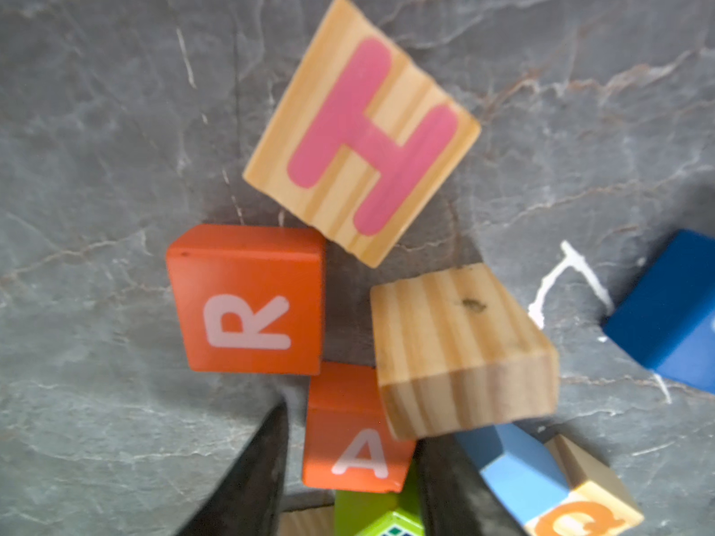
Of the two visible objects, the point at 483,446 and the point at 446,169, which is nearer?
the point at 446,169

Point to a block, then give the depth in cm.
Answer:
(359, 460), 8.3 cm

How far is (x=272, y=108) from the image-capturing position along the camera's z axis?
59 mm

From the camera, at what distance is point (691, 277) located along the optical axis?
6.8cm

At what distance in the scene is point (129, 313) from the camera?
79 mm

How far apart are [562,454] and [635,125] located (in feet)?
0.294

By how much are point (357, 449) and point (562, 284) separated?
6.7 centimetres

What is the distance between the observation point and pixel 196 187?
0.215 ft

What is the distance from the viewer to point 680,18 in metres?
0.055

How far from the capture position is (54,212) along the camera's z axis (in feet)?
0.221

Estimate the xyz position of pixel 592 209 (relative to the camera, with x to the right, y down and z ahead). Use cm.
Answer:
(5.4, -1.3, 7.0)

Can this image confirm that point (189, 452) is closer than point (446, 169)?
No

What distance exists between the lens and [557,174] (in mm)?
66

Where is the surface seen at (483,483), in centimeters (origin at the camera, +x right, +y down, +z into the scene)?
(2.7, 4.3, 6.6)

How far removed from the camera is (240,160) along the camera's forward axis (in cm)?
6.3

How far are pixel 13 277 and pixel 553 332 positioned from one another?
0.142m

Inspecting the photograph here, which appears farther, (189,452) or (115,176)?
(189,452)
